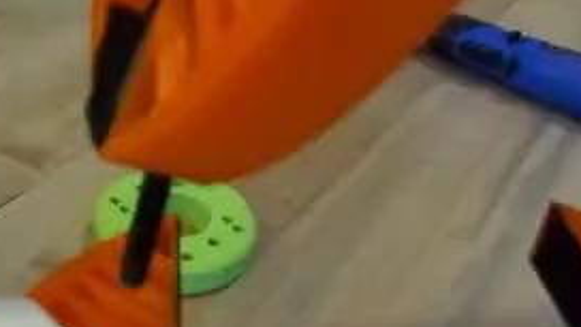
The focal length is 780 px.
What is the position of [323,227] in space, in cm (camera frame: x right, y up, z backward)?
(1.8, -3.8, -46.3)

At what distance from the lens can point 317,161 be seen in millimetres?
521

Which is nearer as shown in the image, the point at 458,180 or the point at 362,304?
the point at 362,304

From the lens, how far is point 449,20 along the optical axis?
26.22 inches

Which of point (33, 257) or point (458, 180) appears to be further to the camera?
point (458, 180)

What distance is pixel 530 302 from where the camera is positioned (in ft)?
1.458

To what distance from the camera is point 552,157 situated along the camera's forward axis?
58.0 cm

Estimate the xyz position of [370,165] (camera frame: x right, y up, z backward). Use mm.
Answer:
(51, -2, -527)

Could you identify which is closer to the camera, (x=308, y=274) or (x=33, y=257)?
(x=33, y=257)

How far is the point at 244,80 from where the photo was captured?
0.091 meters

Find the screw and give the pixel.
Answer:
[133, 216]

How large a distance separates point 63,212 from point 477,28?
0.381 m

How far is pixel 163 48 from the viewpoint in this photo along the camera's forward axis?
0.099 meters

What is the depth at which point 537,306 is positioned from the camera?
1.449 ft

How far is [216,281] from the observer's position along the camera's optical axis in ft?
1.294

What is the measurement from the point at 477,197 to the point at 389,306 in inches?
5.17

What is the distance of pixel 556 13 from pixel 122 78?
766 millimetres

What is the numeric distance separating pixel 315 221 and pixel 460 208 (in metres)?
0.098
